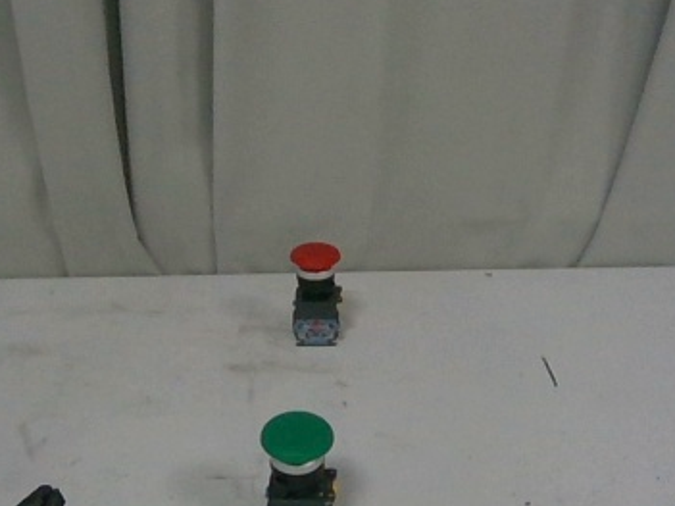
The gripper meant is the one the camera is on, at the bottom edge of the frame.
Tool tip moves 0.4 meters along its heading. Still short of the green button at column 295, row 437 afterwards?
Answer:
no
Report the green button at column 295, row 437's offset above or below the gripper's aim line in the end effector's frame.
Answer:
down: 0.192 meters
